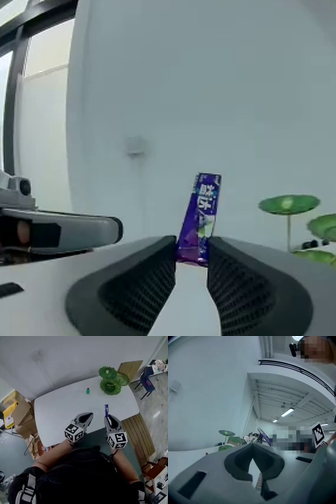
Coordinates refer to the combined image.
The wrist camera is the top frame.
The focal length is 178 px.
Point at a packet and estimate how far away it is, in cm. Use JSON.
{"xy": [199, 217], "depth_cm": 12.0}
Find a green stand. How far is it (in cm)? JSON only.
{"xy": [322, 229], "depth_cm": 43.7}
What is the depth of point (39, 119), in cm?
120.1
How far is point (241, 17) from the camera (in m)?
0.806
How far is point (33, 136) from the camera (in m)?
1.202
